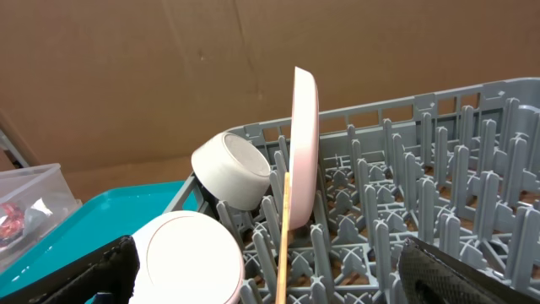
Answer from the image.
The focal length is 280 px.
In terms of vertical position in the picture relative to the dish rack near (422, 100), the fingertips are further down.
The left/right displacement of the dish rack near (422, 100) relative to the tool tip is 23.6 cm to the right.
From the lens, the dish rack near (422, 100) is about 42.0 cm away.
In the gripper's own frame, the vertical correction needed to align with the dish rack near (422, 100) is 3.3 cm down.
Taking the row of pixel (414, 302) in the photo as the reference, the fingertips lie above it.
